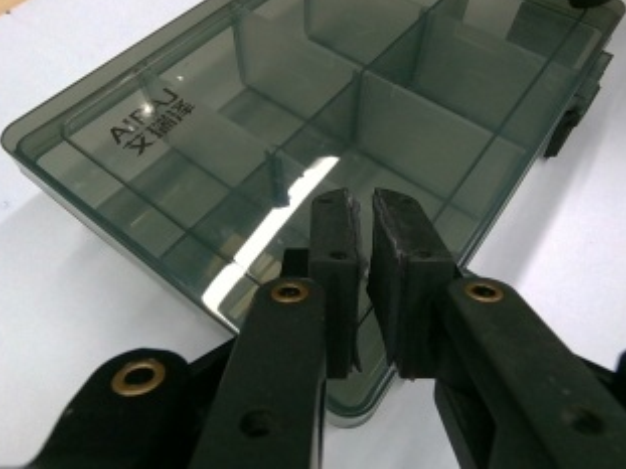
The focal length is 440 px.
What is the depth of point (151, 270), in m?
0.12
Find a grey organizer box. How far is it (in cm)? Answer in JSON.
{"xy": [306, 91], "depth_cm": 18.1}
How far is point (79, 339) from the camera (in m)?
0.14
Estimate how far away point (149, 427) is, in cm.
5.0
